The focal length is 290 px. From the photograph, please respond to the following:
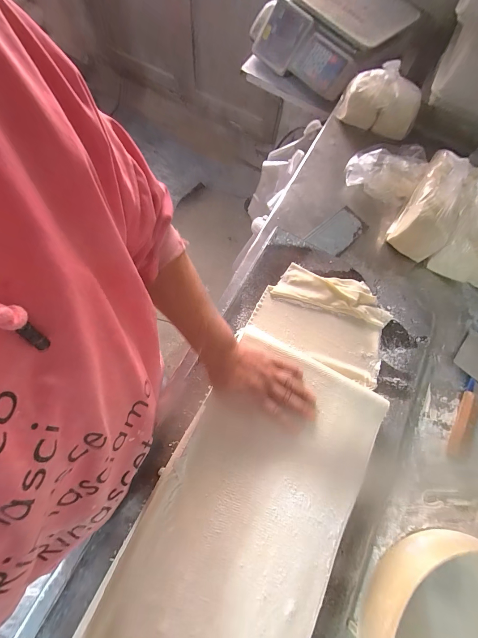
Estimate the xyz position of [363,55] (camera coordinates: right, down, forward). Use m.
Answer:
(0.296, -0.624, 0.694)

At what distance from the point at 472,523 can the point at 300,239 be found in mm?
563

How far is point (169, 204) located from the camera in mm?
327

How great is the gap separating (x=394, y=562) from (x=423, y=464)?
15.3 cm

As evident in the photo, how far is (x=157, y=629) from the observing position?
34.4 cm

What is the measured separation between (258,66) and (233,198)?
74.9 cm

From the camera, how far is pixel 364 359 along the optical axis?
523 mm

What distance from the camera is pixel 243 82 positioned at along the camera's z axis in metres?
1.32

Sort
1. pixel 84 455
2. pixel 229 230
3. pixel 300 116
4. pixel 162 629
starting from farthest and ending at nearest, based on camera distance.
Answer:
pixel 229 230
pixel 300 116
pixel 162 629
pixel 84 455

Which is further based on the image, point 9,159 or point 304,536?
point 304,536

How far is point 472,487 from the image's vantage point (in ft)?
1.59

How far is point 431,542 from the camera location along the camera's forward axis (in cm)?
42.6

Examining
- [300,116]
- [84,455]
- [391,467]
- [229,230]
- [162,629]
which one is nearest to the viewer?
[84,455]

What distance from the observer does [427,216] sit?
1.851 feet

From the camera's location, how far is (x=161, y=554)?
14.42 inches

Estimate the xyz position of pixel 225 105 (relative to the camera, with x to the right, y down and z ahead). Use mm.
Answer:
(-71, -1142, 1564)

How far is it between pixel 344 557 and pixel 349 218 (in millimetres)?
604

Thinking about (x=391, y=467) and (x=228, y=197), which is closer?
(x=391, y=467)

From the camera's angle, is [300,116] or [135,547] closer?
[135,547]

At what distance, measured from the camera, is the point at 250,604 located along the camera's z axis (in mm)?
353

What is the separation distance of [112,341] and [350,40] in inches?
33.44

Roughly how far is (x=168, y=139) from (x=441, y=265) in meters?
1.54

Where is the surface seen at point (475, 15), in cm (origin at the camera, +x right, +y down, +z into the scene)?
(49.1, -63.0, 60.7)
